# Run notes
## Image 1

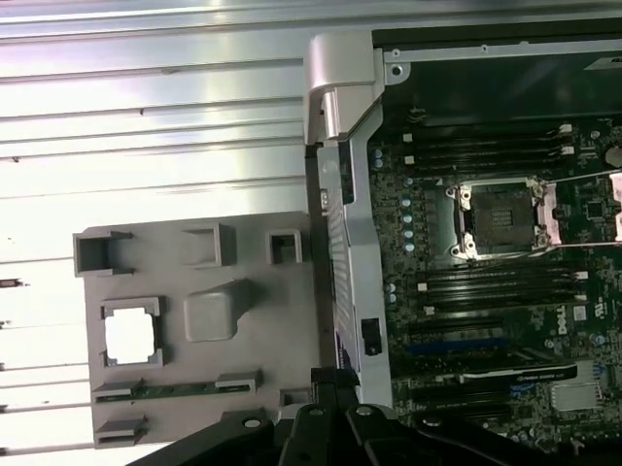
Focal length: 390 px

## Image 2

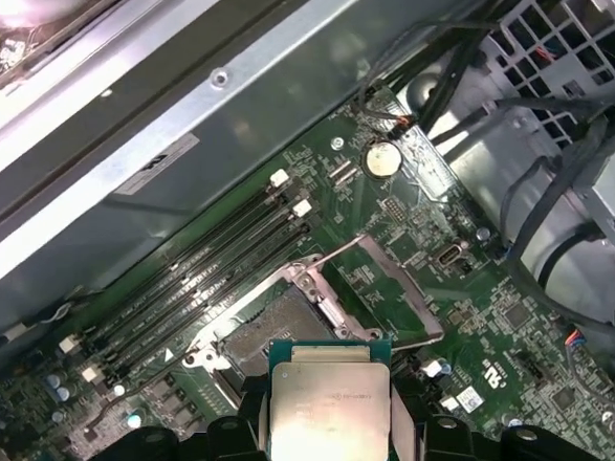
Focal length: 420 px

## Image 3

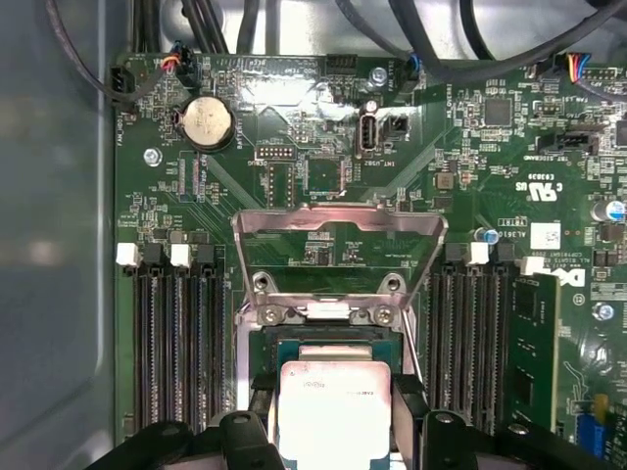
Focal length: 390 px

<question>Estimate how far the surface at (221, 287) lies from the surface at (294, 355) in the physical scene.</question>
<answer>1.7 in.</answer>
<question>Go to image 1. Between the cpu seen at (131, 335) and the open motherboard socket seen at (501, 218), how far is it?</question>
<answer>14.1 in.</answer>
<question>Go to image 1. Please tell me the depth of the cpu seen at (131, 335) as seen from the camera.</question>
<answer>13.6 in.</answer>
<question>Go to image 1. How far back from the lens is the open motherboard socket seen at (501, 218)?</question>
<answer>14.2 in.</answer>
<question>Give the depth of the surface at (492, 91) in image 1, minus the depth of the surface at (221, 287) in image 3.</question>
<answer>4.8 in.</answer>
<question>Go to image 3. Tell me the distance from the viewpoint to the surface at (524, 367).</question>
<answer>6.0 in.</answer>
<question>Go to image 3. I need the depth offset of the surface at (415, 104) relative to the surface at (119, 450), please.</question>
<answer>3.0 in.</answer>
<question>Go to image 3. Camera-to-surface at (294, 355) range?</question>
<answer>5.8 in.</answer>
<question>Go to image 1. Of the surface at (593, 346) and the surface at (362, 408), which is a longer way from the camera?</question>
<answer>The surface at (593, 346).</answer>
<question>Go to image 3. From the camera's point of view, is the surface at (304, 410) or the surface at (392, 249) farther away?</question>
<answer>The surface at (392, 249).</answer>
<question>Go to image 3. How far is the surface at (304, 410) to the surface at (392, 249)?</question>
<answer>2.9 in.</answer>
